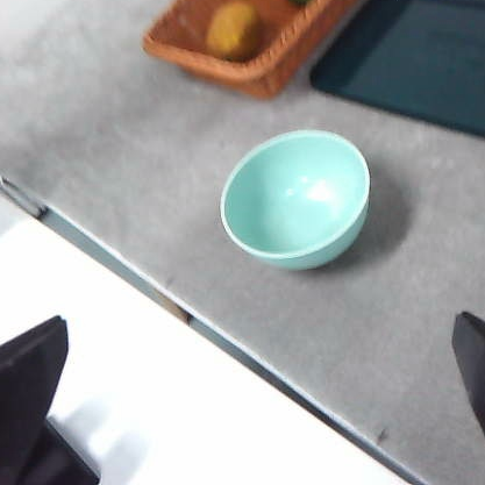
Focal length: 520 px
Q1. Along the gripper's pointing direction, how far is the fingertip plane from the bowl @ x=294, y=198?
A1. For the fingertips to be even with the bowl @ x=294, y=198, the arm must advance 12.8 inches.

Q2. Is the bowl @ x=294, y=198 located at the right of the gripper, in this picture?
A2. Yes

